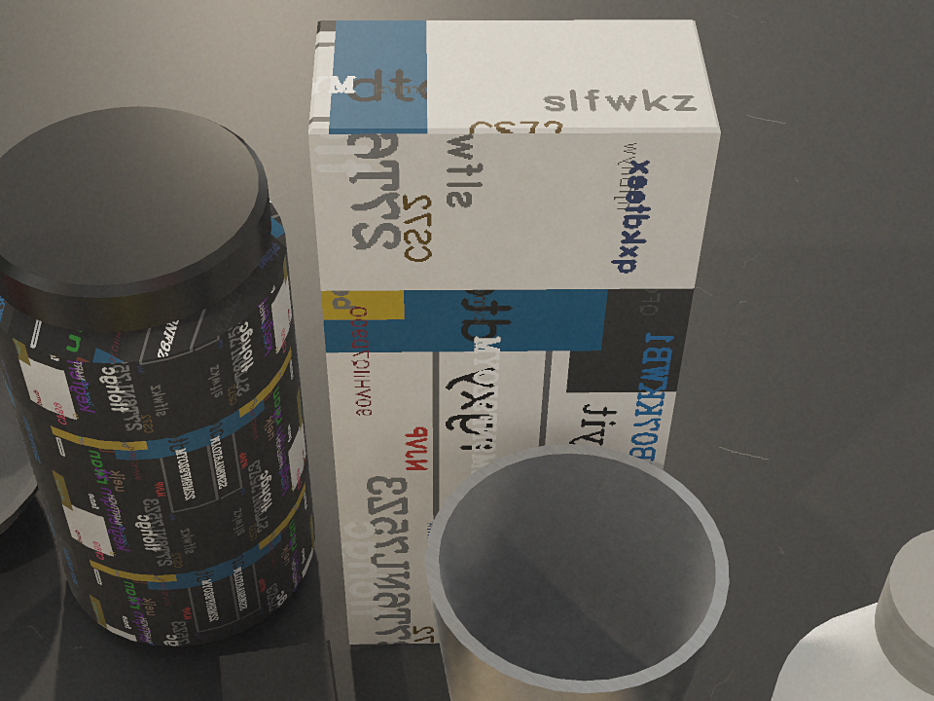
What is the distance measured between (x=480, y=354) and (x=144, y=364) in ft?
0.256

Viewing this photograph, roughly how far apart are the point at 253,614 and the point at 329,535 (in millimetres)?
43

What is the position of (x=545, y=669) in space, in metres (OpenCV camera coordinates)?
(0.022, 0.089, 0.409)

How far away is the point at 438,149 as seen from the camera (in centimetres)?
30.1

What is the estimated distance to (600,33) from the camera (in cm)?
32.2

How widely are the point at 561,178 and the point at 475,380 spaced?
2.52 inches

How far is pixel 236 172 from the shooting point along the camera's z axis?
1.169ft

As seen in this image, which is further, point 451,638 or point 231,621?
point 231,621

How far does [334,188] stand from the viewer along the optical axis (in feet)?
1.009

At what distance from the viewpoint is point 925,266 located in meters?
0.551

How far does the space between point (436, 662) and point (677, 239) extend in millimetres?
168

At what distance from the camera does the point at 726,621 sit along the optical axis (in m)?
0.440

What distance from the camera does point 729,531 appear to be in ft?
1.522

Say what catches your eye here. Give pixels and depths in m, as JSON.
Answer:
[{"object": "box", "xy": [496, 262], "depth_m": 0.324}]

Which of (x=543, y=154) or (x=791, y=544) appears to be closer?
(x=543, y=154)

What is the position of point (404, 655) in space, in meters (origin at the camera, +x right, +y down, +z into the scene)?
(-0.018, 0.090, 0.431)

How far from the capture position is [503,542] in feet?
1.212

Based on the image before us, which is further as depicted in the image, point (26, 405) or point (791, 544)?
point (791, 544)
